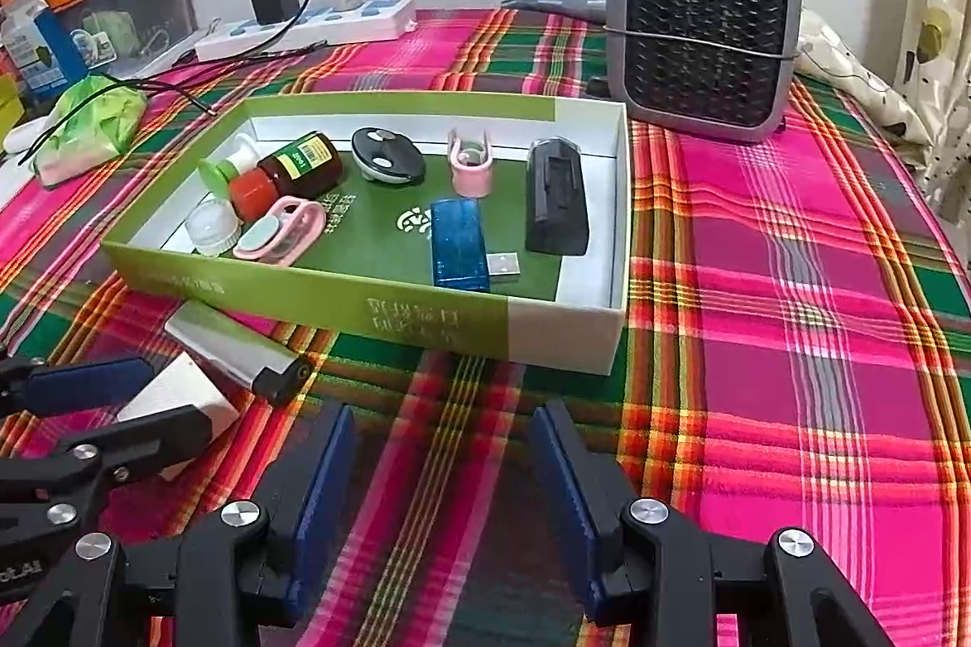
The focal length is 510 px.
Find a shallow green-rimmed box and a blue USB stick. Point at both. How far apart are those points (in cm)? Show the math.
Shallow green-rimmed box: at (568, 316), depth ~ 15.5 cm
Blue USB stick: at (458, 230), depth ~ 21.2 cm
Gap across the image ~ 4.6 cm
Depth gap = 21.2 - 15.5 = 5.7 cm
Total distance = sqrt(gap across the image**2 + depth gap**2) = sqrt(4.6**2 + 5.7**2) = 7.3 cm
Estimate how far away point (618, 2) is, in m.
0.243
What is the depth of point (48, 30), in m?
0.472
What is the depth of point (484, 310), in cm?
16.4
